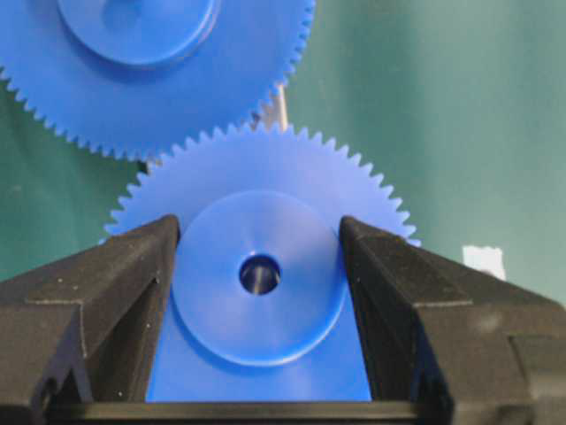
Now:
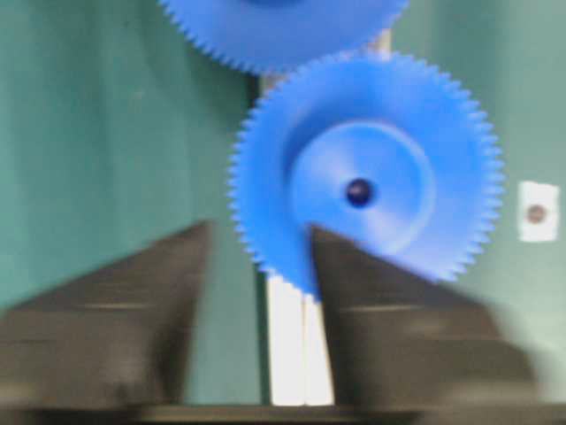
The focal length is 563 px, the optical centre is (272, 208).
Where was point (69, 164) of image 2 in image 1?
out of view
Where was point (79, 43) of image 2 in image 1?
out of view
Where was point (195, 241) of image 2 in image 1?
on the gripper
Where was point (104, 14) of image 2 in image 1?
out of view
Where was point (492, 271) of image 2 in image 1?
hidden
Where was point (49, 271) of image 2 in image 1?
out of view
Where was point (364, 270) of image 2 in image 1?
on the gripper
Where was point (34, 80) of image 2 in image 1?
out of view
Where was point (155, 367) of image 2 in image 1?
on the gripper
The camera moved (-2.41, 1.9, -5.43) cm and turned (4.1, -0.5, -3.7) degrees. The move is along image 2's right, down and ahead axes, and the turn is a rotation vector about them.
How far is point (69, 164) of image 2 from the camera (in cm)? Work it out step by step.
Same point in image 1: out of view, so can't triangulate
Estimated depth ≈ 29.1 cm
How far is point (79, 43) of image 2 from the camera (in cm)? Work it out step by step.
Same point in image 1: out of view, so can't triangulate
Estimated depth ≈ 28.7 cm
